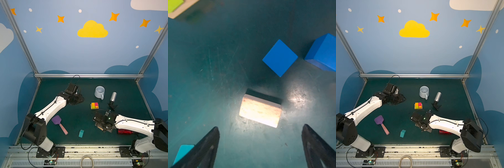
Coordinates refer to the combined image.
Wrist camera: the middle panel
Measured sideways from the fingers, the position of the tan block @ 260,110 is 5 mm to the right.
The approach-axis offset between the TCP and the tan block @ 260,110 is 42 mm.
